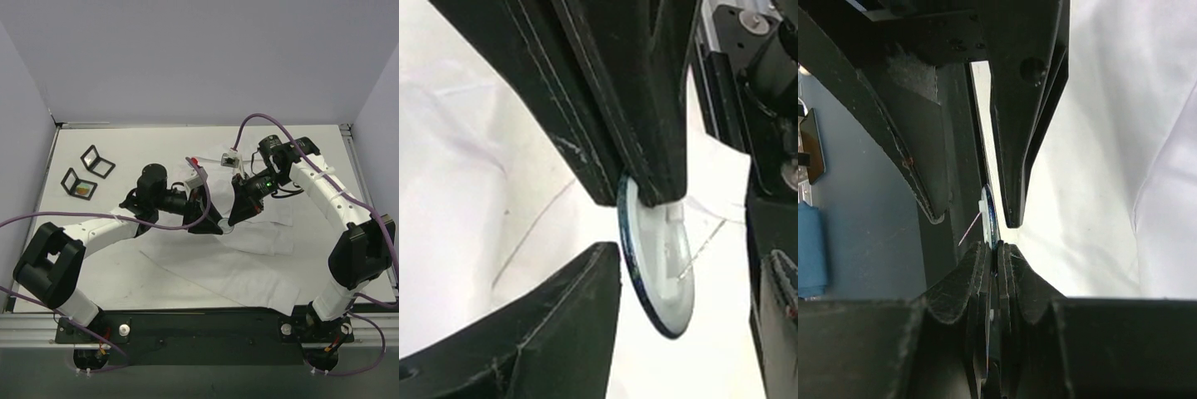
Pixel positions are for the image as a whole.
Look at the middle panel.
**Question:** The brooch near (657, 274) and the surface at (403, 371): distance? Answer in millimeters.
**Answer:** Estimated: 69 mm.

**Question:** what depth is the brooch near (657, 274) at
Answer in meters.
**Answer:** It's roughly 0.139 m from the lens.

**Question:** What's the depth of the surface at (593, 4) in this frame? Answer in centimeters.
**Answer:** The depth is 10.6 cm.

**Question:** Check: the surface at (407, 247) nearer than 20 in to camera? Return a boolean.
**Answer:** true

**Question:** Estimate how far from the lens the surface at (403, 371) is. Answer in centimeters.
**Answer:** I'd estimate 8.0 cm.

